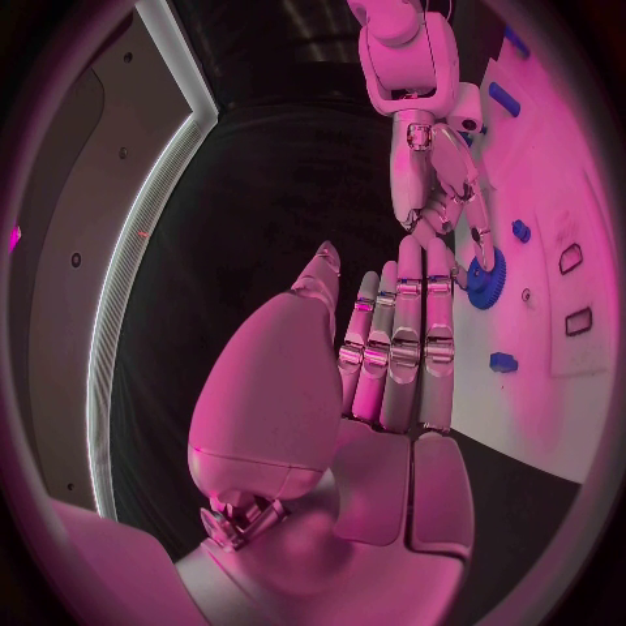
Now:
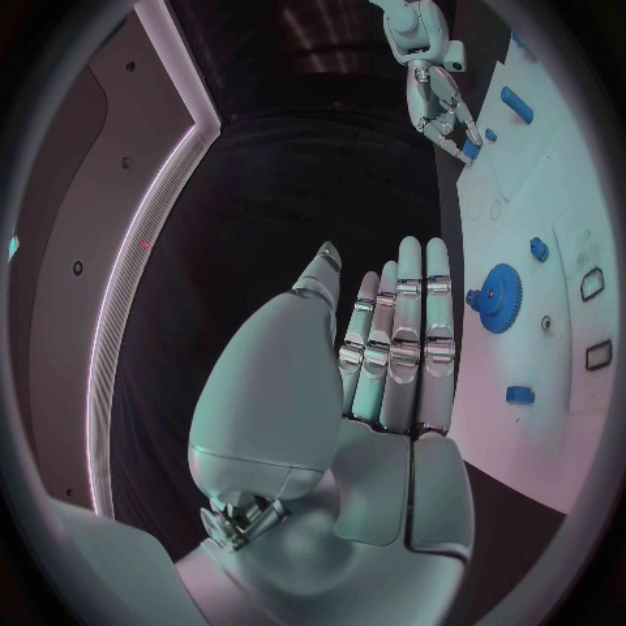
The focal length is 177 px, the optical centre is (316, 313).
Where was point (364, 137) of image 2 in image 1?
[361, 125]
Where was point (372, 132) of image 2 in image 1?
[369, 120]
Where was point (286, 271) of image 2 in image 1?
[284, 256]
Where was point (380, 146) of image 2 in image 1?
[377, 135]
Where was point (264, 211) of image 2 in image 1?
[262, 198]
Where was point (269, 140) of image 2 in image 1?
[266, 127]
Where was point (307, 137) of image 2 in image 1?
[304, 125]
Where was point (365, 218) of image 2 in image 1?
[362, 205]
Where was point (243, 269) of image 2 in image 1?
[241, 255]
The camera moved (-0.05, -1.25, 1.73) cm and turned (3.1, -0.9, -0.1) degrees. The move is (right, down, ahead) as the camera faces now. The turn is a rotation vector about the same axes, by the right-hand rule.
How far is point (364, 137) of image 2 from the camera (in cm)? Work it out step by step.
Match in image 1: (361, 125)
Lens distortion: too large to triangulate
Depth: about 70.1 cm
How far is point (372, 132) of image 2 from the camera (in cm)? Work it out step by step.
Match in image 1: (369, 120)
Lens distortion: too large to triangulate
Depth: about 70.3 cm
